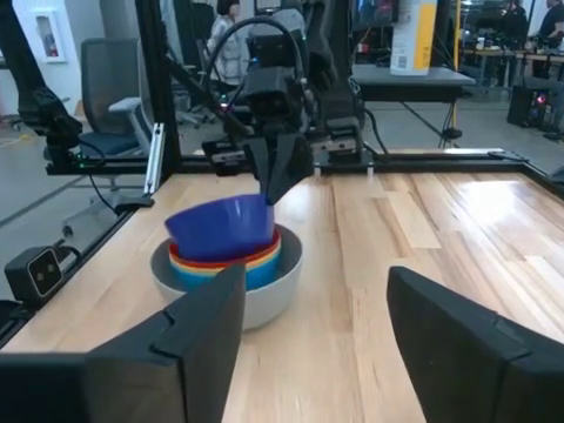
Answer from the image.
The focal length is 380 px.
the dark blue bowl seen at (222, 229) horizontal side vs hand:
left
sideways offset of the red bowl seen at (201, 264) from fingertips:
left 9.2 cm
forward distance from the jaw tips along the gripper's axis to the red bowl seen at (201, 264):
22.3 cm
forward reach from the gripper tips to the dark blue bowl seen at (222, 229):
23.9 cm
